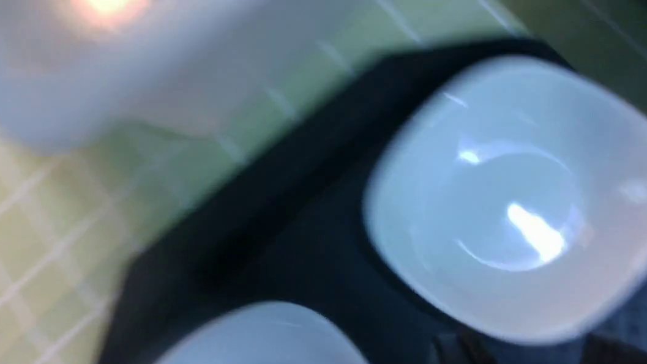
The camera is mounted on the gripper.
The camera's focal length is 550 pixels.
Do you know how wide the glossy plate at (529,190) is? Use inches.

4.9 inches wide.

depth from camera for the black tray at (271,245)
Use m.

Somewhere near 0.287 metres.

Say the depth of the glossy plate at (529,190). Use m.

The depth is 0.264 metres.

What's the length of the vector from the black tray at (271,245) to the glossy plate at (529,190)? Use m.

Best guess: 0.129 metres.

